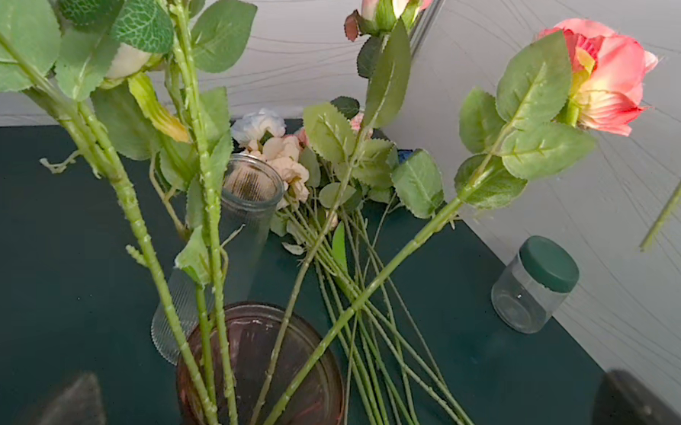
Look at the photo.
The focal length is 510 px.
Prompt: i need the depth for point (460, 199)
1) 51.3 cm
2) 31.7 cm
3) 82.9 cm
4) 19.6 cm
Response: 2

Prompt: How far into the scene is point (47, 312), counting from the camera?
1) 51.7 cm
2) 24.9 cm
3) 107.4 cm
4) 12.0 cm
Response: 1

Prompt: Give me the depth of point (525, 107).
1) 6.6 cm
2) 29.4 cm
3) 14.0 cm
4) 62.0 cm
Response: 2

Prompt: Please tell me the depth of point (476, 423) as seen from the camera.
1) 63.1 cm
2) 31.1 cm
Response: 1

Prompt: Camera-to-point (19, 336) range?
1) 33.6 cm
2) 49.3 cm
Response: 2

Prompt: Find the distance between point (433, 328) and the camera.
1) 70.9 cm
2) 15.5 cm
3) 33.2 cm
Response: 1

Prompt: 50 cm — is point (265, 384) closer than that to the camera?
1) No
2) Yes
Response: 2

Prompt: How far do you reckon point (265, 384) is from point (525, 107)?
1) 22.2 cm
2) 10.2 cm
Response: 1

